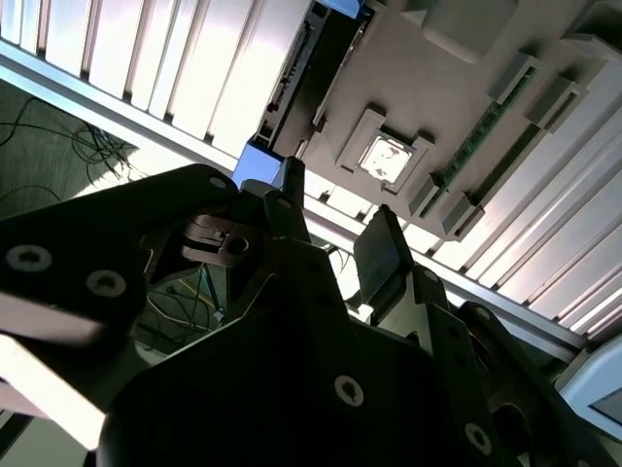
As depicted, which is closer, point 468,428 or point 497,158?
point 468,428

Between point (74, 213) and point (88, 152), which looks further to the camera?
point (88, 152)

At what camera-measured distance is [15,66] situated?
1.111 feet

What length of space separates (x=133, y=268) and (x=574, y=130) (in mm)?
354

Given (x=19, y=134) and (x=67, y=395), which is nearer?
(x=67, y=395)

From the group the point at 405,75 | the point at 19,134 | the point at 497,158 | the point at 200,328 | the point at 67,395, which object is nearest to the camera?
the point at 67,395

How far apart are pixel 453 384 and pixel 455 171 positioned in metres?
0.26

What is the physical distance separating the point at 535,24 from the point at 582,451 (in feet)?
0.94

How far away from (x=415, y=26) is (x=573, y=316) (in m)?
0.33

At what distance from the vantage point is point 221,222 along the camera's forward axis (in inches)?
4.14

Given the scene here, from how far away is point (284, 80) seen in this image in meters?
0.17

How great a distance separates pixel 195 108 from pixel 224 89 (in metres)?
0.03

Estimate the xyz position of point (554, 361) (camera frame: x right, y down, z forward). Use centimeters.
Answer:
(28.0, 14.9, 43.6)

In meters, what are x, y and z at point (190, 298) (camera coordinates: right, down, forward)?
(-0.489, 0.272, 1.567)

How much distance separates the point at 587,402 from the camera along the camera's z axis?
0.41m

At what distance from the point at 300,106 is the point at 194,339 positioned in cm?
167.7

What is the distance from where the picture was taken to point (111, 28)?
31.4 centimetres

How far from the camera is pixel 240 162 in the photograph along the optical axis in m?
0.19

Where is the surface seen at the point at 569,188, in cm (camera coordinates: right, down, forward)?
(22.6, -3.8, 33.2)

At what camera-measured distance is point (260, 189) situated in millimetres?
126

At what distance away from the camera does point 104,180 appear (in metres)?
1.35

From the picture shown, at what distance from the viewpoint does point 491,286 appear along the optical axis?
0.40 meters

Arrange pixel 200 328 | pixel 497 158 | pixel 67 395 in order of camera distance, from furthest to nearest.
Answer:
pixel 200 328
pixel 497 158
pixel 67 395
